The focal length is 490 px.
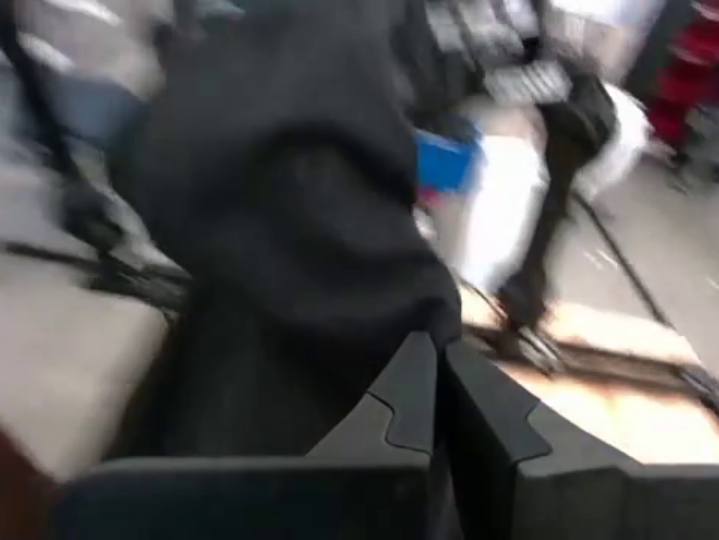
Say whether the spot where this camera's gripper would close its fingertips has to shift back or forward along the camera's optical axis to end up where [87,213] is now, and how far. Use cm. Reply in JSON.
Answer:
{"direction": "forward", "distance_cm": 51.9}

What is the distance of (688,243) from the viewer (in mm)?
3061

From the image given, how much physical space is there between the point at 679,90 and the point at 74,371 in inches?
191.69

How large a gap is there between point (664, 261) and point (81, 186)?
10.061ft

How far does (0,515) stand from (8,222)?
143.5 cm

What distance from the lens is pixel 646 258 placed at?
2.774m

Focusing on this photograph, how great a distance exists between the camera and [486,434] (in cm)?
6.8

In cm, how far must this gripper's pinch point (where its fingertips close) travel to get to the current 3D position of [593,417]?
70.9

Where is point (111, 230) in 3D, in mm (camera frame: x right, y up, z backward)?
(-322, 52, -653)

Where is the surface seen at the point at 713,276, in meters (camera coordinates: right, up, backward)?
(2.140, -0.041, -2.776)

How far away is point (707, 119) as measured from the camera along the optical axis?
12.384ft

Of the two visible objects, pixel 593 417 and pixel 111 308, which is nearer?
pixel 593 417

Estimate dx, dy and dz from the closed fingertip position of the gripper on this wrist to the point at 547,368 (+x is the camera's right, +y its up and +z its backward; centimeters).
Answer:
(28.0, -13.6, -64.0)

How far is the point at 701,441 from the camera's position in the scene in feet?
2.291

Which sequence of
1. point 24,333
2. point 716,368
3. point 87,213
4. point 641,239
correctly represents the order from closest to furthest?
point 87,213 < point 24,333 < point 716,368 < point 641,239

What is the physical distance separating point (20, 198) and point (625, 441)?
224.5cm

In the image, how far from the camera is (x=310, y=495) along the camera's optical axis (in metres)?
0.036

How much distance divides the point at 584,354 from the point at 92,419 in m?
1.257

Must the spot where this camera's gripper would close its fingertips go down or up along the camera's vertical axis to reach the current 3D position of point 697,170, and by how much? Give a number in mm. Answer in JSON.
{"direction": "up", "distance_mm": 851}

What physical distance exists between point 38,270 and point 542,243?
1743 mm

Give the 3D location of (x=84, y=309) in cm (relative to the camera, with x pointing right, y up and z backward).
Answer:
(-89.4, -13.0, -163.6)

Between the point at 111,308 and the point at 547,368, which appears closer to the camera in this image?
the point at 547,368

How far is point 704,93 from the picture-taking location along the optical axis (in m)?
4.005

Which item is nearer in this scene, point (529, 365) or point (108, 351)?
point (529, 365)

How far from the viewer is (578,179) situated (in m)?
0.553

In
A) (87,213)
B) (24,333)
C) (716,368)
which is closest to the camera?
(87,213)

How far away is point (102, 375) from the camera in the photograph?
1.455m
